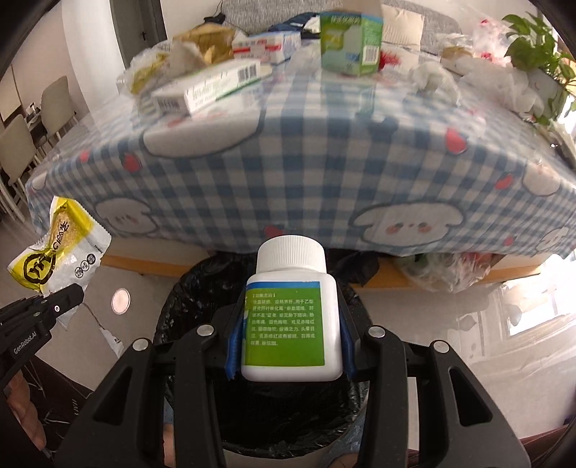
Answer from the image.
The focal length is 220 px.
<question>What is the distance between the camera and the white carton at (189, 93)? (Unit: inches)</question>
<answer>5.1</answer>
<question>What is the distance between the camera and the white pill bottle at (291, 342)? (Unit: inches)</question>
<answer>3.0</answer>
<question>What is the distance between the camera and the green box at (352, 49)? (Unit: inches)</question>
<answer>6.2</answer>
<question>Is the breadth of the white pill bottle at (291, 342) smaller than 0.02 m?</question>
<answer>No</answer>
